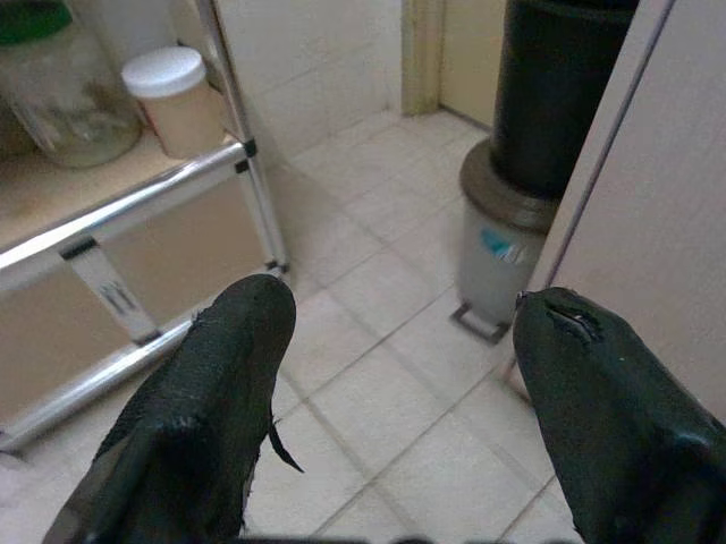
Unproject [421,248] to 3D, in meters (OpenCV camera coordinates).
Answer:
(0.129, -0.052, 1.083)

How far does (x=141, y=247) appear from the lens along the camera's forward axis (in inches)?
28.52

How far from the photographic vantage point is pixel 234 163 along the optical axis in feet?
2.46

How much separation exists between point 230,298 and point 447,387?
830mm

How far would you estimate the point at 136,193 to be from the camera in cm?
67.7

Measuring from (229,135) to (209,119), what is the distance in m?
0.05

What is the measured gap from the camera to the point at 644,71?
1.154ft

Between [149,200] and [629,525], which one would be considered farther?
[149,200]

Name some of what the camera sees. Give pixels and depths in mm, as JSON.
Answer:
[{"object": "small pedal bin", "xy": [505, 243], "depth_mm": 760}]

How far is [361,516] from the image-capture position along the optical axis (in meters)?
0.73

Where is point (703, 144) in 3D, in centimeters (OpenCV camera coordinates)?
(25.7, -9.6, 34.8)

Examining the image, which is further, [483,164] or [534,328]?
[483,164]

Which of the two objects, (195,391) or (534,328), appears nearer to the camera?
(195,391)

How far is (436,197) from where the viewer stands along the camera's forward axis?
1196mm

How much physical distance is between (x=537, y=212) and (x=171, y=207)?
0.56 meters

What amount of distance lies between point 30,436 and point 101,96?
1.906ft

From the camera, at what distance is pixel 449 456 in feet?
2.58

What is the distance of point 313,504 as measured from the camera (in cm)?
74.6
